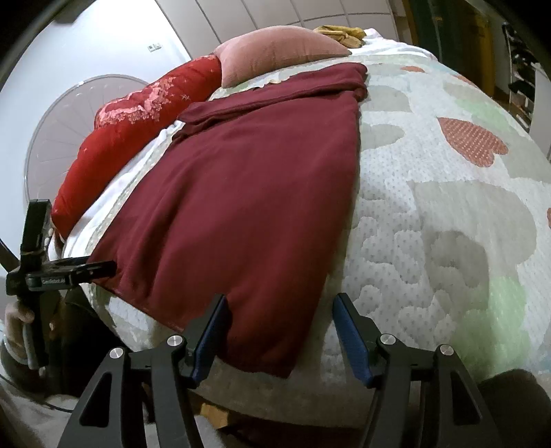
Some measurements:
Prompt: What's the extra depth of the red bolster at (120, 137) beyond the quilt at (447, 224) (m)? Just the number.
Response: 0.314

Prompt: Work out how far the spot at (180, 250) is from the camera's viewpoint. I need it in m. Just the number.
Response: 0.167

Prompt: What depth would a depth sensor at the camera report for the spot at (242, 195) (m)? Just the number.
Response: 0.178

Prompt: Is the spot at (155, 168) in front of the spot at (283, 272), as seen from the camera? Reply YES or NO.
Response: NO

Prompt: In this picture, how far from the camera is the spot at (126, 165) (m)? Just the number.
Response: 0.478

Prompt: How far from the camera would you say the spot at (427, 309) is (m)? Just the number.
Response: 0.093

